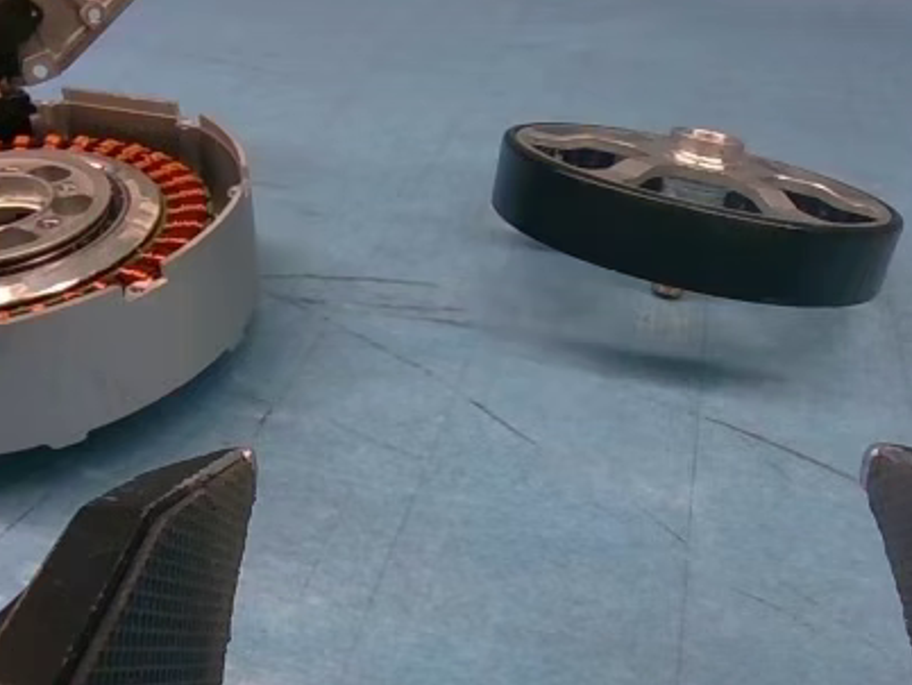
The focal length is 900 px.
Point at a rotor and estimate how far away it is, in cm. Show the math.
Position in the image: (697, 209)
Opposite edges: (492, 196), (899, 231)
Size in pixels = sqrt((899 - 492)**2 + (231 - 196)**2) = 409 px
Real size ~ 8.9 cm
Distance = focal length * real size / size in pixels = 900 * 8.9 / 409 = 19.6 cm
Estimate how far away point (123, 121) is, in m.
0.203
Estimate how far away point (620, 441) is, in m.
0.178
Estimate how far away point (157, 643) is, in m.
0.074
